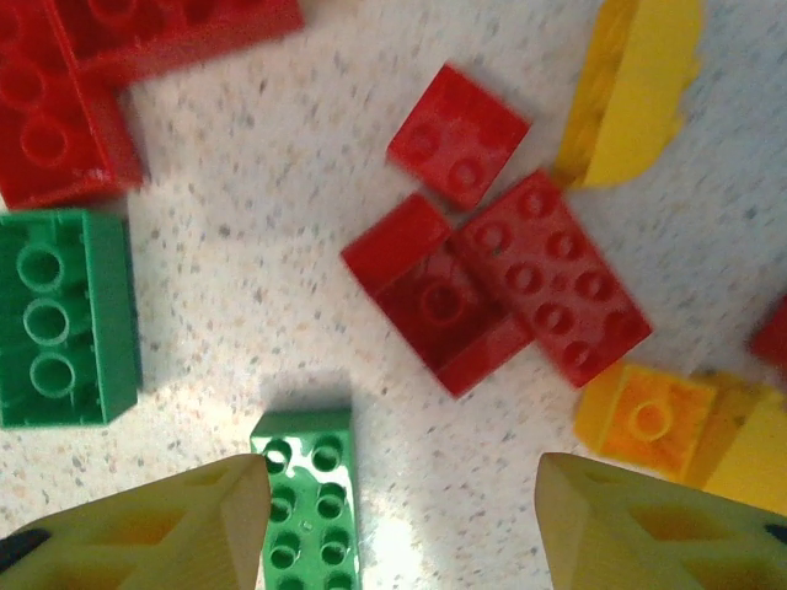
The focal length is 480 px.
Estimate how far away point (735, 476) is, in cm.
14.4
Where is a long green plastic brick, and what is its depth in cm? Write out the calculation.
Location: (69, 365)
Edges: (69, 210), (69, 424)
Span in the image = 424 - 210 = 214 px
Real span ≈ 6.4 cm
Depth = focal length × real span / span in the image = 480 × 6.4 / 214 = 14.4 cm
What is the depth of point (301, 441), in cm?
15.0
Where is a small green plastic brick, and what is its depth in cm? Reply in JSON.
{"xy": [310, 552], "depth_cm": 15.7}
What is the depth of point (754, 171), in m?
0.165
